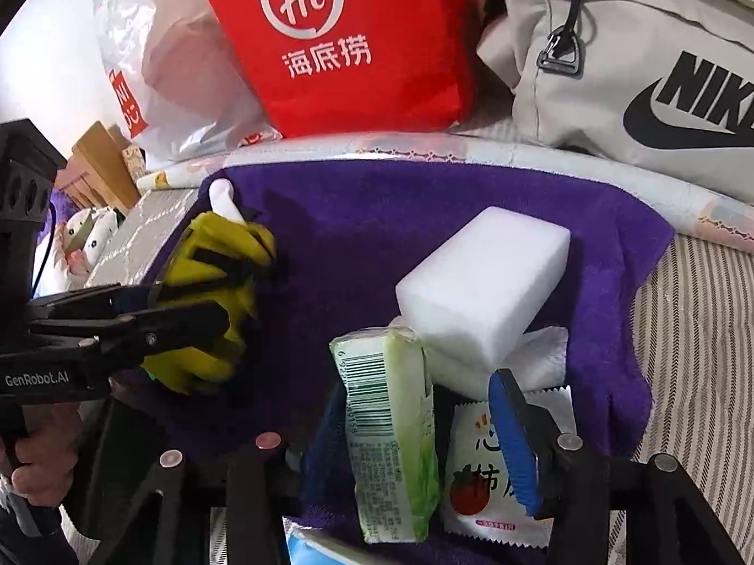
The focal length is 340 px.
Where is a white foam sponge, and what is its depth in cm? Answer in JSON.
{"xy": [481, 289], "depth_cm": 13.6}
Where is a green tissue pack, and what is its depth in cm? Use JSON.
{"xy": [389, 413], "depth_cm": 10.1}
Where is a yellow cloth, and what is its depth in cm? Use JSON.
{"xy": [186, 371], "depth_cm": 14.3}
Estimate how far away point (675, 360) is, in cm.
15.0
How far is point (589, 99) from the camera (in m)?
0.178
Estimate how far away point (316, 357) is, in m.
0.187
